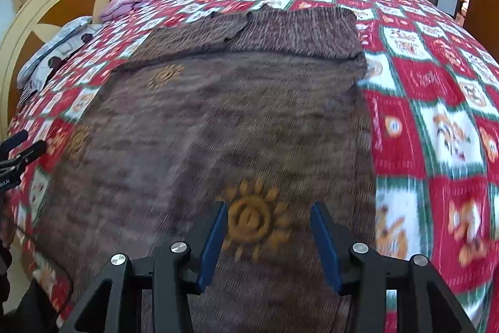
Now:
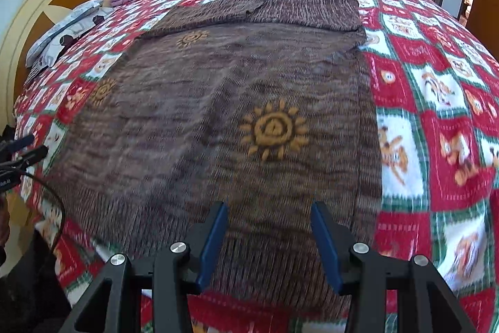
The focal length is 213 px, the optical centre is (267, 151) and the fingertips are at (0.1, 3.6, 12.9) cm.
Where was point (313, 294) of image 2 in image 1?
out of view
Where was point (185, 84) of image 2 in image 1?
[153, 146]
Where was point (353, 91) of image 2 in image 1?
[349, 163]
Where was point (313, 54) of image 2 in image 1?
[302, 101]
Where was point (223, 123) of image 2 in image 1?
[192, 208]
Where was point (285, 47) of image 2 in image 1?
[268, 90]
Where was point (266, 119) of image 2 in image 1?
[240, 206]
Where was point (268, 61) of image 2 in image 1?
[245, 115]
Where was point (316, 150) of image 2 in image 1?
[299, 246]
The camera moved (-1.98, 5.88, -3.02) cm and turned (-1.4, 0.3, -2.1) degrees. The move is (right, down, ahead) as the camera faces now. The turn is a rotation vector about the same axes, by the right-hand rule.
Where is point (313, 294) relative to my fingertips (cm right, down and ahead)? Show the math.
Same point in image 1: out of view, so can't triangulate
Depth ≈ 10.8 cm
Right of the camera ≈ 2.8 cm
Down from the camera ≈ 8.9 cm
From the fingertips = (right, down, depth) - fingertips = (2.8, 8.9, 10.8) - (0.1, 3.6, 12.9) = (2.7, 5.3, -2.1) cm
Between the fingers? no
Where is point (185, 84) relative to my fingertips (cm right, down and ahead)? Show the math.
Same point in image 1: (153, 146)
Lens distortion: too large to triangulate
Depth ≈ 20.9 cm
Right of the camera ≈ -8.8 cm
Down from the camera ≈ -7.2 cm
From the fingertips = (right, down, depth) - fingertips = (-8.8, -7.2, 20.9) - (0.1, 3.6, 12.9) = (-8.9, -10.8, 8.0) cm
Between the fingers? no
